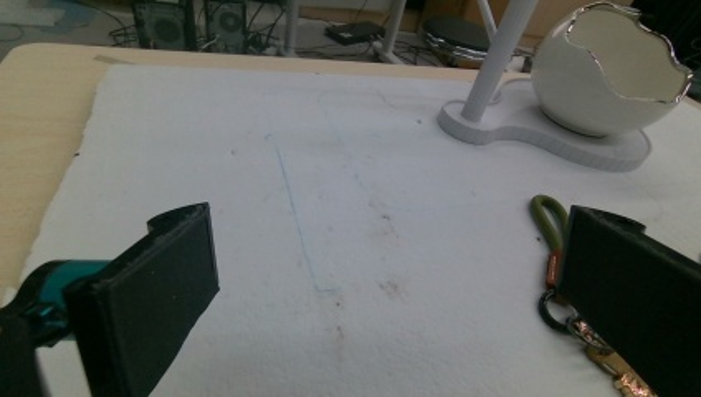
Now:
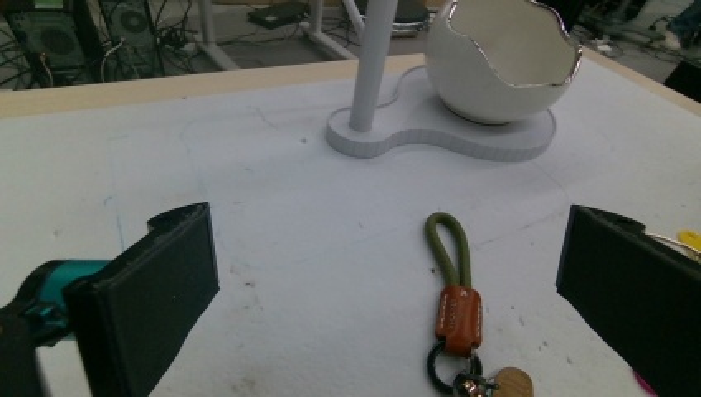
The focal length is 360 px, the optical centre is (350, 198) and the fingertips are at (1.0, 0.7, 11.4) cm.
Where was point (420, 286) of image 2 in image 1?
[528, 249]
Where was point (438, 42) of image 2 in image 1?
[552, 53]
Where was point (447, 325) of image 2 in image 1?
[555, 277]
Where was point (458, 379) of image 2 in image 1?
[570, 320]
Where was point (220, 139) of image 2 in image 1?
[351, 109]
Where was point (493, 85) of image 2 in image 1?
[602, 94]
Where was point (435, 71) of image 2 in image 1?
[542, 80]
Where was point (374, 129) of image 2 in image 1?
[482, 122]
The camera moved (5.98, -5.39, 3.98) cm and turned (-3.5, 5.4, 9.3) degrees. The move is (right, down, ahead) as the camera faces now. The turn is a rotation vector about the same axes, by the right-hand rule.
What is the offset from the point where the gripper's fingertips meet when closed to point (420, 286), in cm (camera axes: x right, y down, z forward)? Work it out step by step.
Match in image 1: (528, 249)
Lens distortion: small
Without the rotation = (528, 249) rotated by (3.5, -5.4, -9.3) degrees = (491, 200)
Disparity in y = 200 - 286 = -86 px
Pixels from centre = 200 - 198 = 2 px
Depth = (focal length * move down - pixels from centre * move ahead) / disparity = (360 * (-5.39) - 2 * 3.98) / (-86) = (-1940.4 - 7.96) / (-86) = -1948.36 / (-86) = 22.7 cm
Right of the camera = (x - centre x) * depth / focal length = (420 - 350) * 22.7 / 360 = 4.4 cm
Down from the camera = (y - centre y) * depth / focal length = (286 - 198) * 22.7 / 360 = 5.5 cm
From the fingertips = (right, down, depth) - fingertips = (4.4, 5.5, 22.7) - (1.0, 0.7, 11.4) = (3.4, 4.8, 11.3) cm
Is that point where the fingertips would close? no
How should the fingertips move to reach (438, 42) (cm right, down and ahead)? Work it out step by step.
Match in image 1: (552, 53)
Lens distortion: small
Without the rotation = (552, 53) rotated by (3.5, -5.4, -9.3) degrees = (488, 6)
Disparity in x = 488 - 438 = 50 px
Pixels from centre = 488 - 350 = 138 px
Depth = (focal length * move right - pixels from centre * move ahead) / disparity = (360 * 5.98 - 138 * 3.98) / 50 = (2152.8 - 549.24) / 50 = 1603.56 / 50 = 32.1 cm
Right of the camera: about 7.9 cm
Down from the camera: about -14.0 cm
From the fingertips = (right, down, depth) - fingertips = (7.9, -14.0, 32.1) - (1.0, 0.7, 11.4) = (6.9, -14.7, 20.7) cm
Is that point where the fingertips would close? no
